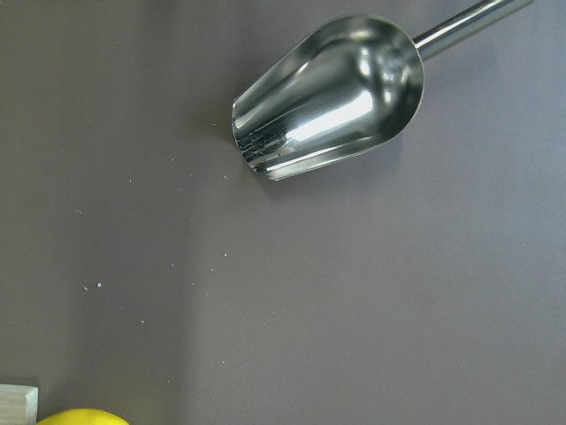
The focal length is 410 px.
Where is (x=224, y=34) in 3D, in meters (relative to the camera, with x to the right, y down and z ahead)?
(-0.049, -0.143, 0.333)

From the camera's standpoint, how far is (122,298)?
1.080 feet

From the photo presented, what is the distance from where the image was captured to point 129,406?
0.330 meters

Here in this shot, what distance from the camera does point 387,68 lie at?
0.308 metres

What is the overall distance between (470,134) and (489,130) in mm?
17

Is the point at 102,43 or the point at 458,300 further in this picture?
the point at 458,300

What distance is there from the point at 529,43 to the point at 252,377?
36.7cm

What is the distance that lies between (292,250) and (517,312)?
0.662ft

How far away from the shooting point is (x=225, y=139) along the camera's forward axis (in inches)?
13.12

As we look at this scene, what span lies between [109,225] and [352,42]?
0.775 ft

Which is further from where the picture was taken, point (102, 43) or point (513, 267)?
point (513, 267)

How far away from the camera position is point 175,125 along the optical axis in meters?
0.330

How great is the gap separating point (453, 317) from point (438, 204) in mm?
97

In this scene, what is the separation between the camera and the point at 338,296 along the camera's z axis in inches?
13.42

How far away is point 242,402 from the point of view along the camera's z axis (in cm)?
33.6

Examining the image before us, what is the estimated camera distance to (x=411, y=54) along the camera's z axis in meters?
0.296

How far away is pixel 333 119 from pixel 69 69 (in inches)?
8.40

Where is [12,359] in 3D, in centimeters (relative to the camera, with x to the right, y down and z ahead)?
(-21.6, 11.8, 32.4)

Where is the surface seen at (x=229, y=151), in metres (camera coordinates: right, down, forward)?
(-0.045, -0.048, 0.334)

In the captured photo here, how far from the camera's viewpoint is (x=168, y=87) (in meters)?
0.330
